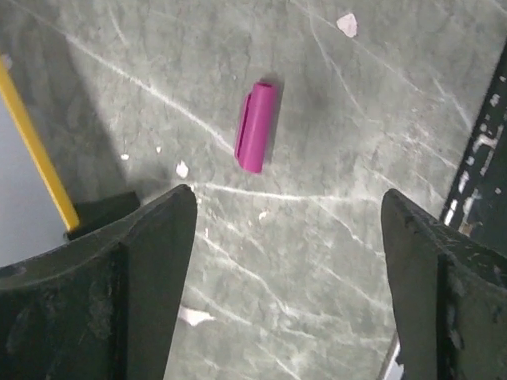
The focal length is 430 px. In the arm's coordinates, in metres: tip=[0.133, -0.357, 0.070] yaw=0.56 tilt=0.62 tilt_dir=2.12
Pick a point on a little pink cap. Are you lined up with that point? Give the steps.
Little pink cap: at (254, 127)
Where the gripper would land if lowered straight down: (292, 144)
Gap right in the picture ≈ -0.018 m
Gap up in the picture ≈ 0.010 m
Picture right, in the arm's axes = (cos(yaw), sin(yaw)) = (cos(0.56), sin(0.56)) = (0.847, 0.531)
Picture up, in the arm's axes = (-sin(yaw), cos(yaw)) = (-0.531, 0.847)
Move = gap right × picture right + gap up × picture up = -0.018 × (0.847, 0.531) + 0.010 × (-0.531, 0.847) = (-0.021, -0.001) m
Target = tip + move = (0.133, -0.357) + (-0.021, -0.001) = (0.112, -0.358) m
Length of the move = √((-0.021)² + (-0.001)²) = 0.021 m
Lined up (within 0.02 m)? 0.021 ≥ 0.02, so no
